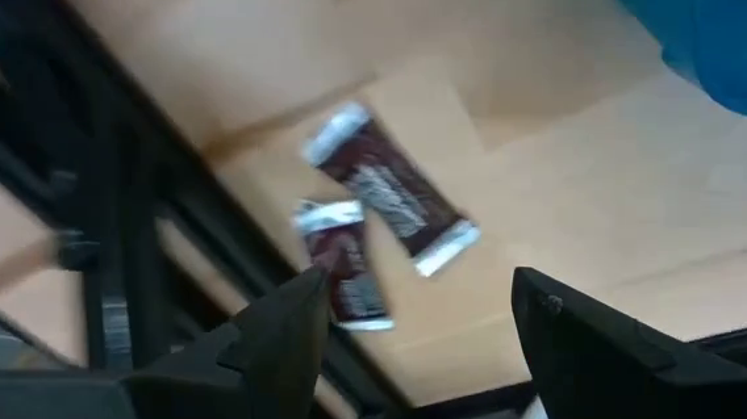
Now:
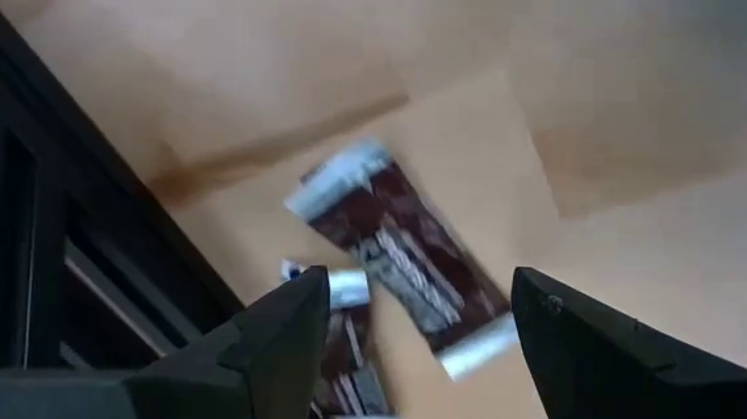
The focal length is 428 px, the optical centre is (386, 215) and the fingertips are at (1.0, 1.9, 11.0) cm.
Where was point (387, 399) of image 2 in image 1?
[381, 301]
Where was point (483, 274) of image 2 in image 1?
[439, 194]
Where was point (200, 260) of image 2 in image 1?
[237, 203]
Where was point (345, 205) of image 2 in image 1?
[342, 152]
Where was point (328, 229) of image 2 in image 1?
[330, 169]
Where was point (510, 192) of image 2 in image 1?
[450, 134]
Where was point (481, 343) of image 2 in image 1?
[446, 245]
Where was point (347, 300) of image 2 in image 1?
[347, 220]
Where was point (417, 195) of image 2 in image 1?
[390, 142]
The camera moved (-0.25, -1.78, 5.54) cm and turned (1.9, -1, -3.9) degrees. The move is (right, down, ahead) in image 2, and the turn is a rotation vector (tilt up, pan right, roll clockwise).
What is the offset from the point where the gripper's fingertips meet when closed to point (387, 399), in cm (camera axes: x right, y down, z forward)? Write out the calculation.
Match in image 1: (381, 301)
Lens distortion: small
With the camera's turn undone = (381, 301) rotated by (-1.9, 1, 3.9) degrees = (382, 316)
Parallax in y = 316 − 399 = -83 px
Pixels from centre = 316 − 215 = 101 px
Depth = (focal length × move down − pixels from centre × move ahead) ÷ parallax = (428 × (-1.78) − 101 × 5.54) ÷ (-83) = (-761.84 − 559.54) ÷ (-83) = -1321.38 ÷ (-83) = 15.9 cm
Right of the camera = (x − centre x) × depth ÷ focal length = (387 − 386) × 15.9 ÷ 428 = 0.0 cm
Down from the camera = (y − centre y) × depth ÷ focal length = (399 − 215) × 15.9 ÷ 428 = 6.8 cm
Offset = (right, down, depth) − fingertips = (0.0, 6.8, 15.9) − (1.0, 1.9, 11.0) = (-1.0, 4.9, 4.9) cm
Between the fingers? no
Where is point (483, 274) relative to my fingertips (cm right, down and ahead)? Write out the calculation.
Match in image 1: (439, 194)
Lens distortion: small
With the camera's turn undone = (439, 194) rotated by (-1.9, 1, 3.9) degrees = (447, 212)
Parallax in y = 212 − 274 = -62 px
Pixels from centre = 212 − 215 = -3 px
Depth = (focal length × move down − pixels from centre × move ahead) ÷ parallax = (428 × (-1.78) − (-3) × 5.54) ÷ (-62) = (-761.84 − (-16.62)) ÷ (-62) = -745.22 ÷ (-62) = 12.0 cm
Right of the camera = (x − centre x) × depth ÷ focal length = (483 − 386) × 12.0 ÷ 428 = 2.7 cm
Down from the camera = (y − centre y) × depth ÷ focal length = (274 − 215) × 12.0 ÷ 428 = 1.7 cm
Offset = (right, down, depth) − fingertips = (2.7, 1.7, 12.0) − (1.0, 1.9, 11.0) = (1.7, -0.2, 1.0) cm
Between the fingers? maybe
